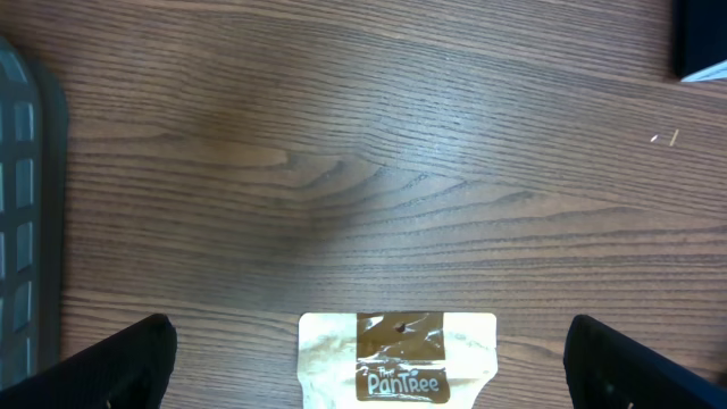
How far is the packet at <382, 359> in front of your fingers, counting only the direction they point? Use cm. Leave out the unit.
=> 12.9
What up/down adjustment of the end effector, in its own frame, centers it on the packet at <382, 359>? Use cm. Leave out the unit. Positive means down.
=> 15.6
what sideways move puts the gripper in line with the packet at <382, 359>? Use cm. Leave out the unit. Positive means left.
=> -1.4
